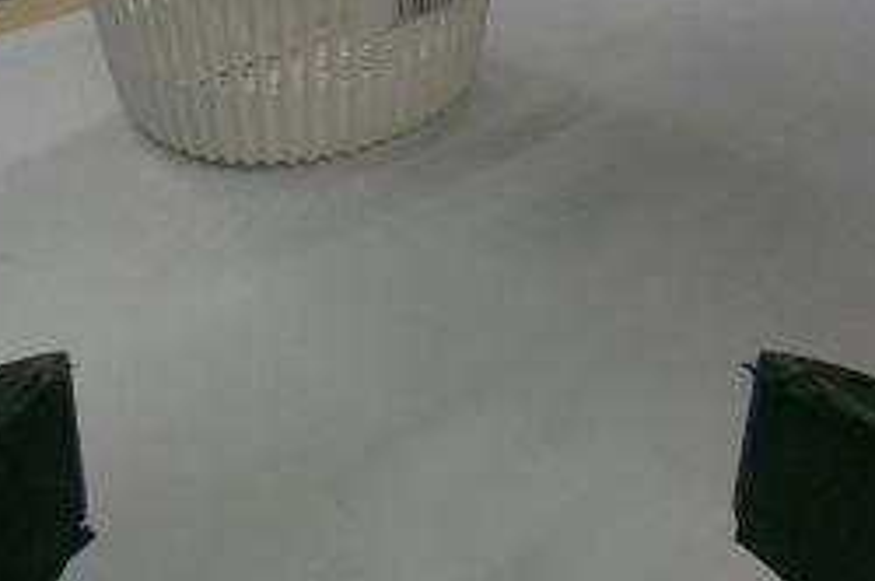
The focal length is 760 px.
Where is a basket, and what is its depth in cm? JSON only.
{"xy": [285, 26], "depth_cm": 23.5}
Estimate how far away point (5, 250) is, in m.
0.247
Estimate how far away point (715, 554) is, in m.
0.168
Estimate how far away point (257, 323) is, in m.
0.222
